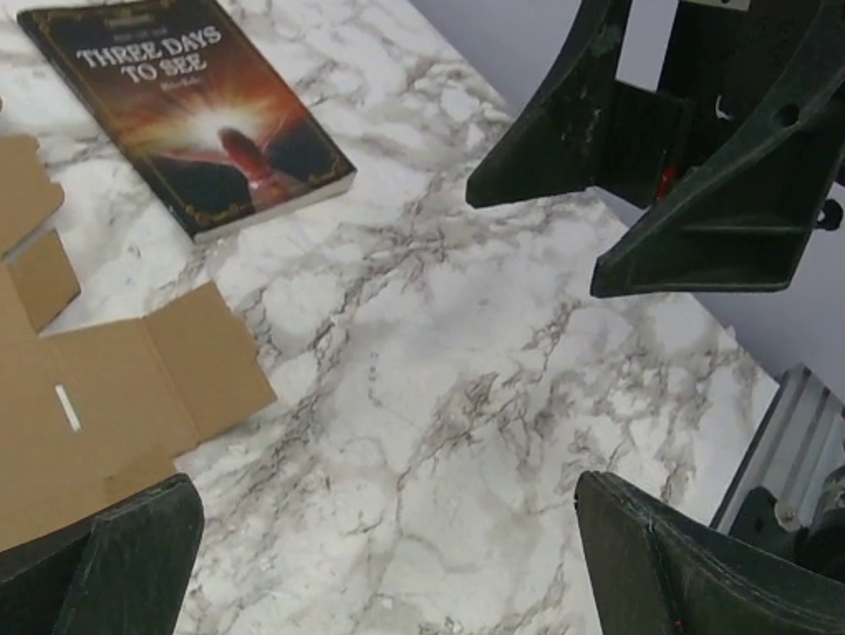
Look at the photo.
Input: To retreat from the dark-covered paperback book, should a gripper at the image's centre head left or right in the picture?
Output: right
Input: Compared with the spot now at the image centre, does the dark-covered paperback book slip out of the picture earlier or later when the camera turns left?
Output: later
